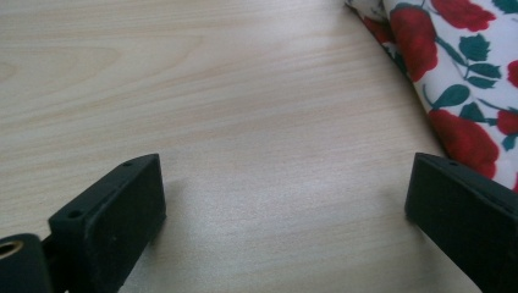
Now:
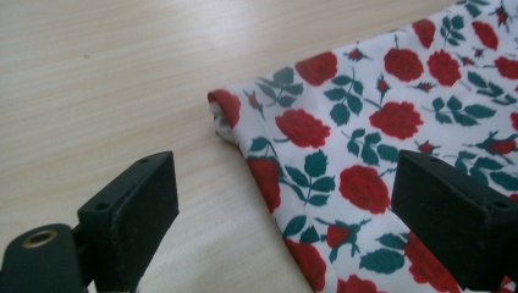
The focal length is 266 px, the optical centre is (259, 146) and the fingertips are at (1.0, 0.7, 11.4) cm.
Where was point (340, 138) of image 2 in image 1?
[510, 25]
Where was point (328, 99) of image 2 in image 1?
out of view
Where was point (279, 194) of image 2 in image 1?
[435, 54]
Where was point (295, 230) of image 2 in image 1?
[453, 100]
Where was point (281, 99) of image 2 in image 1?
out of view
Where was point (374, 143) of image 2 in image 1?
out of view
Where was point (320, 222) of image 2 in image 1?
[486, 105]
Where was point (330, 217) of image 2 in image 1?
[500, 102]
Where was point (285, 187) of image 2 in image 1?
[442, 50]
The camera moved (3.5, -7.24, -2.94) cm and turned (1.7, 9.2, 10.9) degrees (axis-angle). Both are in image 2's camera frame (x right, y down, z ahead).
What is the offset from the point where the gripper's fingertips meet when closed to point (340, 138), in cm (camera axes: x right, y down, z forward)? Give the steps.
In image 1: (510, 25)
Lens distortion: small
With the camera's turn undone = (510, 25) rotated by (-1.7, -9.2, -10.9) degrees = (415, 12)
Disparity in y = 12 − 138 = -126 px
Pixels from centre = 12 − 146 = -134 px
Depth = (focal length × move down − pixels from centre × move ahead) ÷ disparity = (266 × (-7.24) − (-134) × (-2.94)) ÷ (-126) = (-1925.84 − 393.96) ÷ (-126) = -2319.8 ÷ (-126) = 18.4 cm
Right of the camera = (x − centre x) × depth ÷ focal length = (340 − 259) × 18.4 ÷ 266 = 5.6 cm
Down from the camera = (y − centre y) × depth ÷ focal length = (138 − 146) × 18.4 ÷ 266 = -0.6 cm
Offset = (right, down, depth) − fingertips = (5.6, -0.6, 18.4) − (1.0, 0.7, 11.4) = (4.6, -1.3, 7.0) cm
Between the fingers? no
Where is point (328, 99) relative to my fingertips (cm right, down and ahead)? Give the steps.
In image 1: out of view, so can't triangulate
Estimated depth ≈ 20.1 cm
Right of the camera = (x − centre x) × depth ÷ focal length = (328 − 259) × 20.1 ÷ 266 = 5.2 cm
Down from the camera = (y − centre y) × depth ÷ focal length = (99 − 146) × 20.1 ÷ 266 = -3.6 cm
Offset = (right, down, depth) − fingertips = (5.2, -3.6, 20.1) − (1.0, 0.7, 11.4) = (4.2, -4.3, 8.7) cm
Between the fingers? no
